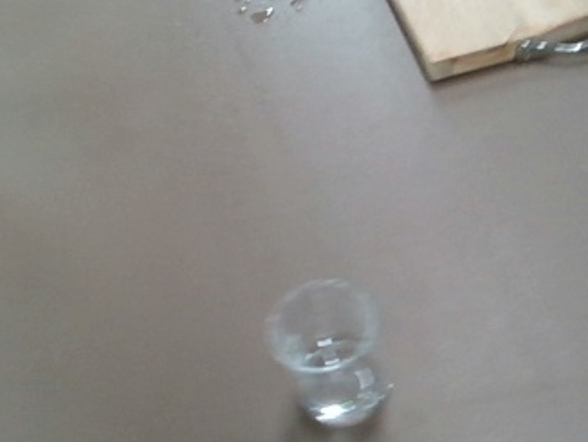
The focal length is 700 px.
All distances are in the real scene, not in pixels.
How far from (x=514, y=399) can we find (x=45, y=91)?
465 mm

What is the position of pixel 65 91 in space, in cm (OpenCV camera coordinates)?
(-19.5, -11.1, 59.7)

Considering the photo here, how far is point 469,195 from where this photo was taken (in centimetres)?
42.0

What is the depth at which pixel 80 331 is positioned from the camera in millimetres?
419

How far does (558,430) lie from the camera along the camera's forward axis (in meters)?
0.317

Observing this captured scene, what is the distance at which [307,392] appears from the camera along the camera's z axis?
356 millimetres

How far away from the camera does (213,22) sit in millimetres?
615

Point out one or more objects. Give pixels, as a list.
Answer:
- small clear glass [327,352]

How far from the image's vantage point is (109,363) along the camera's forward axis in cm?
39.9

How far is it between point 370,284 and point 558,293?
0.100 metres

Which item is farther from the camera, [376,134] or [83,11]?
[83,11]

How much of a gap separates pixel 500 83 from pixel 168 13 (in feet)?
1.045

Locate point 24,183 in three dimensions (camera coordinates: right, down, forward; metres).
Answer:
(-0.204, -0.029, 0.527)

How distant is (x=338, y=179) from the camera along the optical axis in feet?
1.490

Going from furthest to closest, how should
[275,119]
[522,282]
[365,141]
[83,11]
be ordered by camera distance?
[83,11] → [275,119] → [365,141] → [522,282]

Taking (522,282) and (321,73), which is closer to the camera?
(522,282)

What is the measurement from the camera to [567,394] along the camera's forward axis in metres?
0.327

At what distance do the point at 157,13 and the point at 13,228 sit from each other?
0.847ft
